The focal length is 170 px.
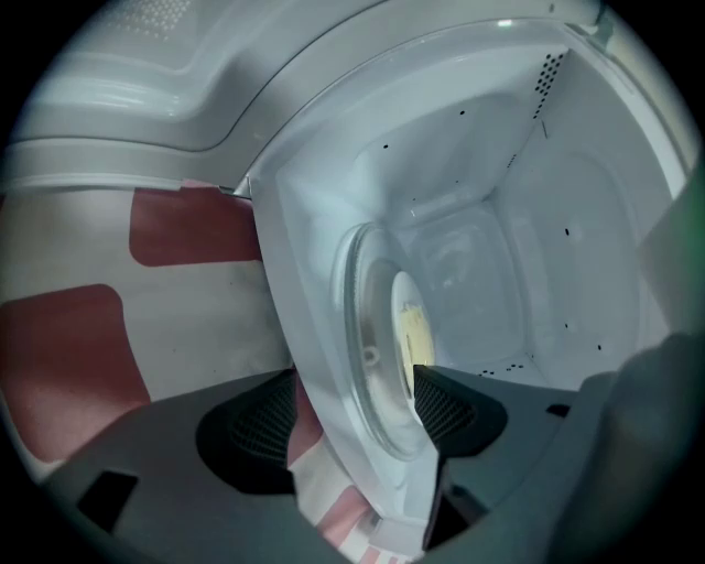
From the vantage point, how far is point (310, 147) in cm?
7.0

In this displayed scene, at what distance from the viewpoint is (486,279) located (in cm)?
23.4

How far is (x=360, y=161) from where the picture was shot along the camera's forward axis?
0.329 ft

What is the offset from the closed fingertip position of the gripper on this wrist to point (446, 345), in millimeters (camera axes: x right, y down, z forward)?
(161, 56, 167)

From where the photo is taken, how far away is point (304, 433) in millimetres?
90

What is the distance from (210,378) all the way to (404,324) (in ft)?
0.463

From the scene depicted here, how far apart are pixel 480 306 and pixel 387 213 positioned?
218 mm

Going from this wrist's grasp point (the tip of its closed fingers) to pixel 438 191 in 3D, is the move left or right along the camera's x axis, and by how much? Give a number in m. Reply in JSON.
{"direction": "right", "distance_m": 0.108}

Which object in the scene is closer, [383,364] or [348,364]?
[348,364]

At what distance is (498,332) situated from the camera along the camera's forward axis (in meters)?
0.227

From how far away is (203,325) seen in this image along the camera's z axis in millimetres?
69

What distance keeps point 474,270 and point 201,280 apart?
1.087 ft

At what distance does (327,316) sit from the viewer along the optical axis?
0.082 m

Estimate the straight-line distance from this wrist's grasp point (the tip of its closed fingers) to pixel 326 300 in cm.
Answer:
5.7

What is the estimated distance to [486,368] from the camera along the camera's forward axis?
22.5 centimetres

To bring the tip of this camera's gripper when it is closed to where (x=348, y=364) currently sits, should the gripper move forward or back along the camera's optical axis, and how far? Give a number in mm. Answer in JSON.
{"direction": "back", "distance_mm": 30}

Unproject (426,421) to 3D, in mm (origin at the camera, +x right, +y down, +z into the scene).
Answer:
(39, 73, 71)

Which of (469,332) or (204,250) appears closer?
(204,250)

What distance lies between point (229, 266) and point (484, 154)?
9.61 inches

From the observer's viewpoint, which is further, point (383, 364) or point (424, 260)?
point (424, 260)

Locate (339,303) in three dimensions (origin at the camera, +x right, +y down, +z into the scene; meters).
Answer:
(-0.008, 0.009, 0.090)

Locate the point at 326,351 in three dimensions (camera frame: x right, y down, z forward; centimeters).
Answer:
(-1.3, 3.1, 7.6)

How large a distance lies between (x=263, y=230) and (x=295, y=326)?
0.185 ft

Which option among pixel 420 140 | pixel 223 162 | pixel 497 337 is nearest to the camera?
pixel 223 162

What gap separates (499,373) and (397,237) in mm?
284

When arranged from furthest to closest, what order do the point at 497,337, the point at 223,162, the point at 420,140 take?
1. the point at 497,337
2. the point at 420,140
3. the point at 223,162

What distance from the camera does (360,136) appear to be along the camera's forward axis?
0.231 ft
